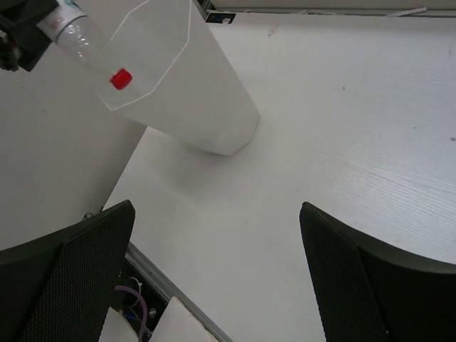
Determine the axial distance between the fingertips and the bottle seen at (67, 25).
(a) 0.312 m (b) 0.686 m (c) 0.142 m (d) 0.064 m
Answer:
a
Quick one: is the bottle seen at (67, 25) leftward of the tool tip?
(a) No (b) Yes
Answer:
b
